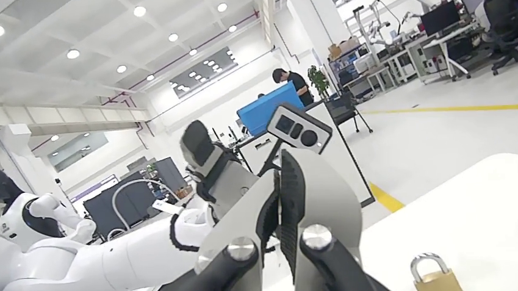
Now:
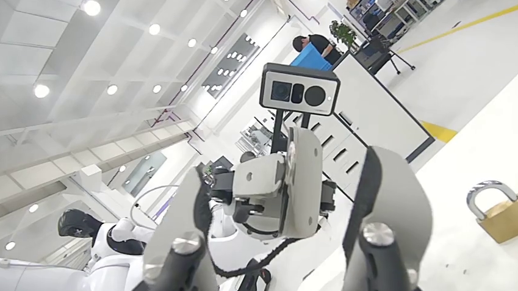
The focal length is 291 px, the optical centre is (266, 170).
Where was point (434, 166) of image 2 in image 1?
[383, 229]
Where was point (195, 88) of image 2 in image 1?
[161, 82]
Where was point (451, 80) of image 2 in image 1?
[395, 151]
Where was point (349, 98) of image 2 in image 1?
hidden
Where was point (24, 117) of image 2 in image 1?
out of view
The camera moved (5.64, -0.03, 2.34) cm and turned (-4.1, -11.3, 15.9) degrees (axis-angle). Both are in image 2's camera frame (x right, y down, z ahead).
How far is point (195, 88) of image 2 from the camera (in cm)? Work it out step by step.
In image 1: (161, 82)
Lens distortion: small
Corrected for the turn = (161, 82) rotated by (4.1, 11.3, -15.9) degrees = (198, 88)
Shift in x = 198 - 195 = 3 px, too small to triangulate
Estimated depth ~ 626.8 cm
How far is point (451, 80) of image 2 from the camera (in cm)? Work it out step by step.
In image 1: (395, 151)
Lens distortion: small
Corrected for the turn = (395, 151) rotated by (4.1, 11.3, -15.9) degrees = (458, 79)
Shift in x = 458 - 451 = 7 px, too small to triangulate
Estimated depth ~ 260.6 cm
